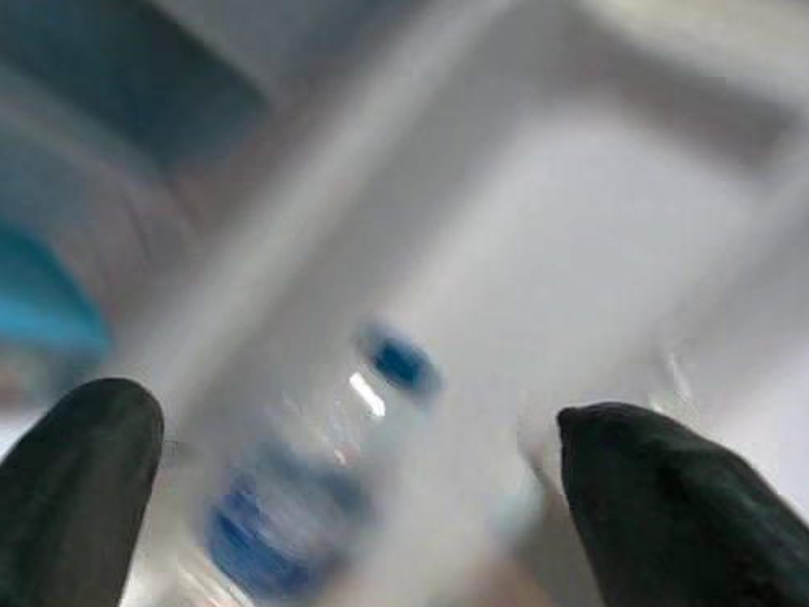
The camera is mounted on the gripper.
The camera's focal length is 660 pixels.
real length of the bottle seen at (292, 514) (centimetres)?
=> 12.4 cm
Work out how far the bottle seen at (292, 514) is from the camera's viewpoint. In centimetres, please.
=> 27.5 cm
